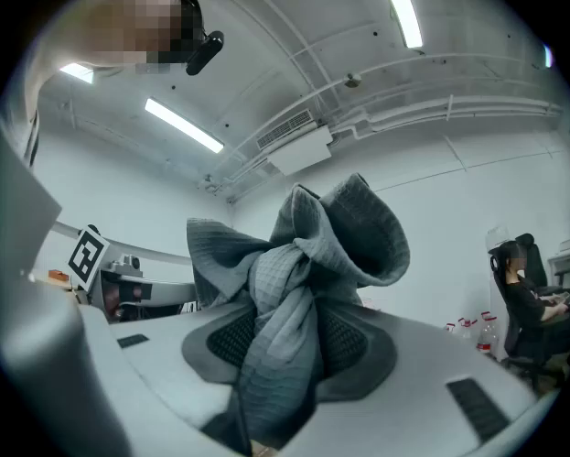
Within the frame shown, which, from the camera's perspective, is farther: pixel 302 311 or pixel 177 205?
pixel 177 205

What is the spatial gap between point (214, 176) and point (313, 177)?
6.908 feet

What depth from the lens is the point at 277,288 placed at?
85 millimetres

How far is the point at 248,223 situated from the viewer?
3.063m

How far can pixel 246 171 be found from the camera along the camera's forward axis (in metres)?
2.626

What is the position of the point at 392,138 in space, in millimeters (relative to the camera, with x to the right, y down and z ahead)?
(1670, -1394, 1584)

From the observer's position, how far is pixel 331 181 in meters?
2.076

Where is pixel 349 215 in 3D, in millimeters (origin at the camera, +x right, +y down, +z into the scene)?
(47, -9, 96)

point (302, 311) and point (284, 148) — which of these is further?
point (284, 148)

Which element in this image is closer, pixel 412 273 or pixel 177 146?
pixel 412 273

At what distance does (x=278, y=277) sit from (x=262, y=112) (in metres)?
2.570

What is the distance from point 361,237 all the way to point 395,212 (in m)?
1.855

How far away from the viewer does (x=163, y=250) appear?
81.34 inches

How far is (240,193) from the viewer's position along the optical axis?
3341mm

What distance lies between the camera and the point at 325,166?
223.8 cm

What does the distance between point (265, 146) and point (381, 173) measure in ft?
5.607

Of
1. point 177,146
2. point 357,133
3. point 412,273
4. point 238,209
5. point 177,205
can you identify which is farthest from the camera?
point 238,209

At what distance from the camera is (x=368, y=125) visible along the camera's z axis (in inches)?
58.57

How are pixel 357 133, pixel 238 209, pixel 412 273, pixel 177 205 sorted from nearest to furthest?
pixel 412 273
pixel 357 133
pixel 177 205
pixel 238 209

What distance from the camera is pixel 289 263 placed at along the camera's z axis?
95 millimetres

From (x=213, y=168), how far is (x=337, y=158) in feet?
7.473

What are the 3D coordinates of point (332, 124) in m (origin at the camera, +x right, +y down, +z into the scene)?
(0.655, -1.447, 1.587)

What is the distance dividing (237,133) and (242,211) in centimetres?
176.3
